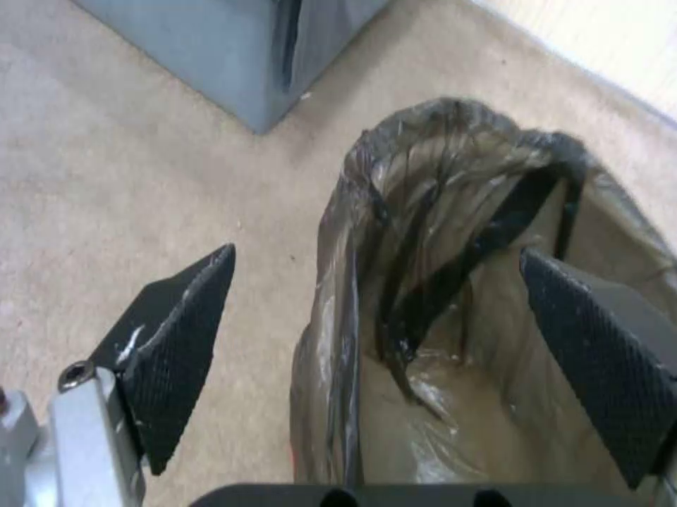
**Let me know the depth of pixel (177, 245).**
393 mm

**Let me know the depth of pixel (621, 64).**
873 mm

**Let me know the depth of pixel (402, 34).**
745 mm

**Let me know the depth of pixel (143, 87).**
486 mm

